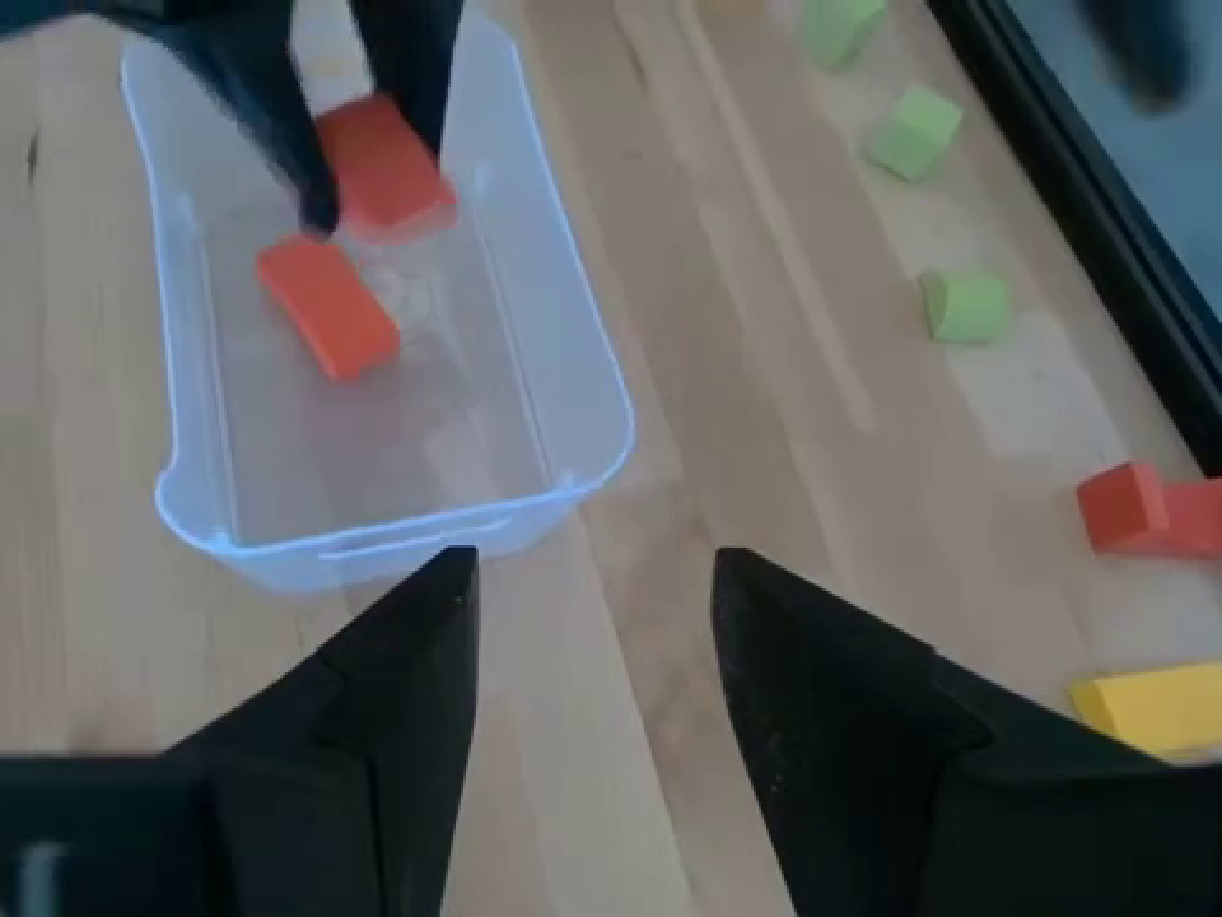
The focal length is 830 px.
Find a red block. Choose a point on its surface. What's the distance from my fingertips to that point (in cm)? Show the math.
Where the fingertips would meet: pixel (599, 603), depth ~ 10.9 cm
Red block: pixel (1146, 518), depth ~ 33.0 cm
Ahead = object depth - fingertip depth = 33.0 - 10.9 = 22.1 cm
Right of the fingertips ~ 24.3 cm
Down from the fingertips ~ 0.4 cm
Distance = sqrt(ahead**2 + right**2 + down**2) = sqrt(22.1**2 + 24.3**2 + 0.4**2) = 32.8 cm
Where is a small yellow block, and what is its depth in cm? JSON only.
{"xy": [1174, 709], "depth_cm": 31.1}
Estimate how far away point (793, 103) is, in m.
0.433
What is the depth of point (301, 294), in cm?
32.7
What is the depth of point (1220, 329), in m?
0.387
